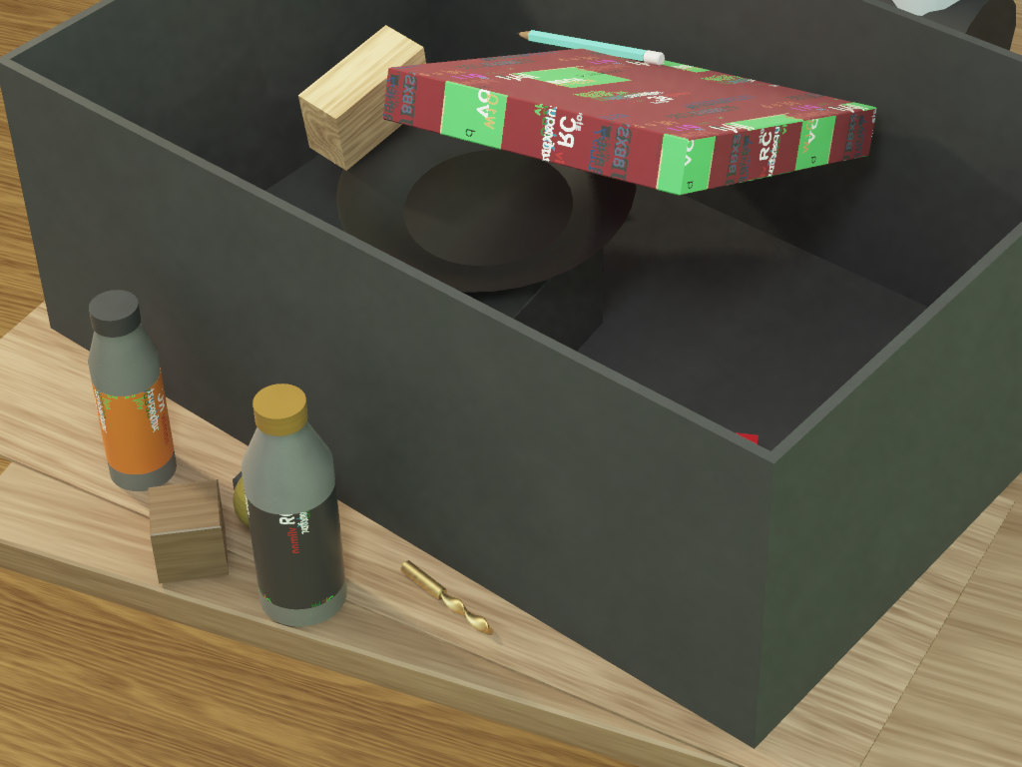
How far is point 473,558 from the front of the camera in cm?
136.4

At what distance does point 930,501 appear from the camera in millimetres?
1329

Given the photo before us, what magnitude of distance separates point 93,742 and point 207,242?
0.93 meters

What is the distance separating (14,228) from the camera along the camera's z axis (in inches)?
110.25

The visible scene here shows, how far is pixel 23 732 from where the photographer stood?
2.18m

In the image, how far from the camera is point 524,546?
1.32 metres

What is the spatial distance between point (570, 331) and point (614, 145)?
0.24 meters

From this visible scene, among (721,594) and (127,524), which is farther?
(127,524)

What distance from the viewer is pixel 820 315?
155.6 centimetres

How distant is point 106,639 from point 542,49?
88.9 centimetres

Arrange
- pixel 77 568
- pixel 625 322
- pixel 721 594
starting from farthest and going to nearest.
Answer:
1. pixel 625 322
2. pixel 77 568
3. pixel 721 594

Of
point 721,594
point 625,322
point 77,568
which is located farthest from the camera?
point 625,322

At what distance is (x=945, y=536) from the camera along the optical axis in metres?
1.38

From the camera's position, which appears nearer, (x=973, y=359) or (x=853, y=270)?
(x=973, y=359)

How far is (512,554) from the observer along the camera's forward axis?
52.46 inches

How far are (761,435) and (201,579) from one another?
372 millimetres

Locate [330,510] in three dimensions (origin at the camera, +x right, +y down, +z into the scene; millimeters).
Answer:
(-105, 74, 1309)

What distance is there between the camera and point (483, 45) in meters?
1.73

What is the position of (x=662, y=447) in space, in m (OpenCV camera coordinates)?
(0.079, 0.034, 1.182)

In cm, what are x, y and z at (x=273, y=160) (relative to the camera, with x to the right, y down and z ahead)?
(-17.6, -16.6, 167.7)

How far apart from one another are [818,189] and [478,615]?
0.42m

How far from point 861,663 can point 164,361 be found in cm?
49.9
